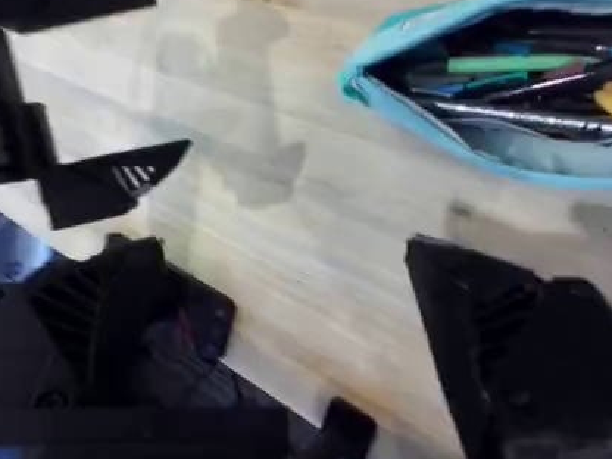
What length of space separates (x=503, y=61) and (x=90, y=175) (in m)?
0.278

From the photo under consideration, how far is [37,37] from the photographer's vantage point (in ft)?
2.246

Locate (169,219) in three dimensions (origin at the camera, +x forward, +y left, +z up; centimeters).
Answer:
(58.7, 15.0, 1.1)

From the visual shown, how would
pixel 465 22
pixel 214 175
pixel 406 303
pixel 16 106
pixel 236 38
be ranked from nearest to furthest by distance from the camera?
pixel 465 22
pixel 16 106
pixel 406 303
pixel 236 38
pixel 214 175

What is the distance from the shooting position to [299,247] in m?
0.498

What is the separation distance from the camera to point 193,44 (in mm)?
539

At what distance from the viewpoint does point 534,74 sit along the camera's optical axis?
1.128 ft

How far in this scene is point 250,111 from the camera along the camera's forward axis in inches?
20.06

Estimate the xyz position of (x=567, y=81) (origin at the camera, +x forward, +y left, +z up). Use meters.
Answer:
(0.330, -0.157, 0.090)

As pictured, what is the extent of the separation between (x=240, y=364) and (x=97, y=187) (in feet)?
0.906

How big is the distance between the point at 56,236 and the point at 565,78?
0.633m

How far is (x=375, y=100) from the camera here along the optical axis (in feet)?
1.173

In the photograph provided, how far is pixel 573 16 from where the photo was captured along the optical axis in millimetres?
324

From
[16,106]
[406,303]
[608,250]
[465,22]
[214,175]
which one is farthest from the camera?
[214,175]

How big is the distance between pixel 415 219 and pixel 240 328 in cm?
22.2

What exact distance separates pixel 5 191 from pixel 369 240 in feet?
1.946

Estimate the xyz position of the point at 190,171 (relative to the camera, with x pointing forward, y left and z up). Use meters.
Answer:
(0.562, 0.122, 0.062)

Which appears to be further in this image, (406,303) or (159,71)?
(159,71)

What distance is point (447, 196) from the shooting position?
1.368ft

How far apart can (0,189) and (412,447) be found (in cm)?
67.2

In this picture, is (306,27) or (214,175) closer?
(306,27)

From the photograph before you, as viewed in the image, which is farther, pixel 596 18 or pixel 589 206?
pixel 589 206

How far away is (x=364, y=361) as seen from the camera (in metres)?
0.476
